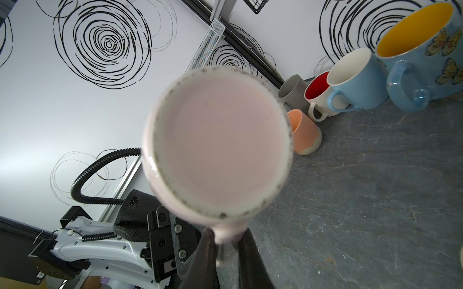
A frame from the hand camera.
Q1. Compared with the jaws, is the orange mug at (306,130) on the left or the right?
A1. The answer is right.

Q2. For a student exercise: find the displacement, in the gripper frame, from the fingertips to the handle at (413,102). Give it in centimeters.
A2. 29.8 centimeters right, 2.7 centimeters up and 18.8 centimeters forward.

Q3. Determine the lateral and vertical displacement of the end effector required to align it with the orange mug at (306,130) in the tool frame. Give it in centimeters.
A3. Go 20.1 centimeters right and 6.4 centimeters down.

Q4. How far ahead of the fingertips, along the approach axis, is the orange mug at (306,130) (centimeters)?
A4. That'd be 30.2 centimeters.

